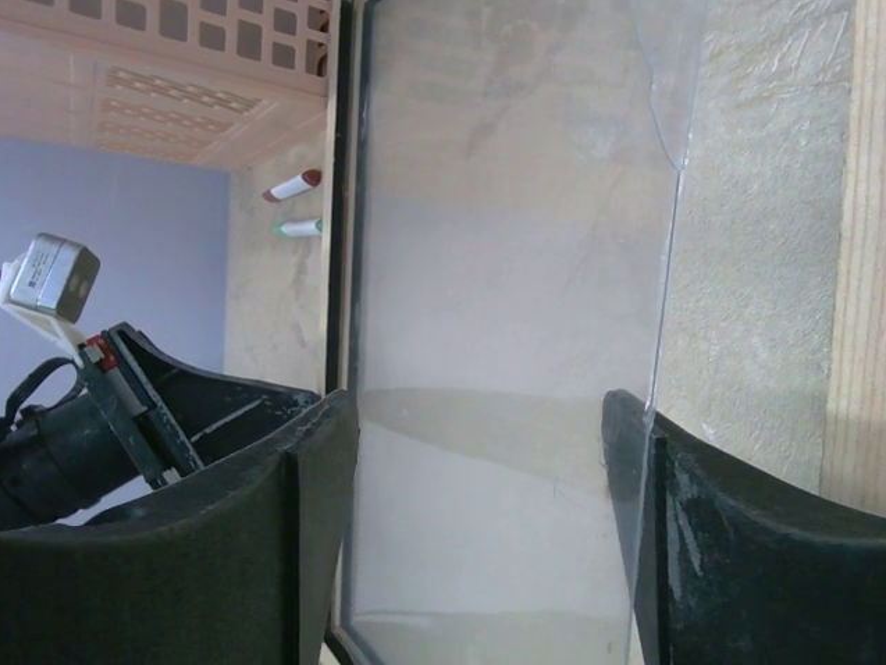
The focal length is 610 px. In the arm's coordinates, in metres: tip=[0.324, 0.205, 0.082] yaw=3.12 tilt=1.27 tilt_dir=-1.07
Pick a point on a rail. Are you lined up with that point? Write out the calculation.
Rail: at (876, 249)
Where the gripper would land, going straight down: (669, 400)
Offset right in the picture ~ 0.069 m
Offset up in the picture ~ 0.031 m
Picture right, in the arm's axes = (cos(yaw), sin(yaw)) = (cos(3.12), sin(3.12)) = (-1.000, 0.022)
Picture up, in the arm's axes = (-sin(yaw), cos(yaw)) = (-0.022, -1.000)
Move = offset right * picture right + offset up * picture up = 0.069 * (-1.000, 0.022) + 0.031 * (-0.022, -1.000) = (-0.070, -0.029) m
New position = tip + move = (0.324, 0.205) + (-0.070, -0.029) = (0.254, 0.176) m
Distance to move = sqrt((-0.070)**2 + (-0.029)**2) = 0.076 m
Lined up (within 0.02 m)? 0.076 >= 0.02, so no
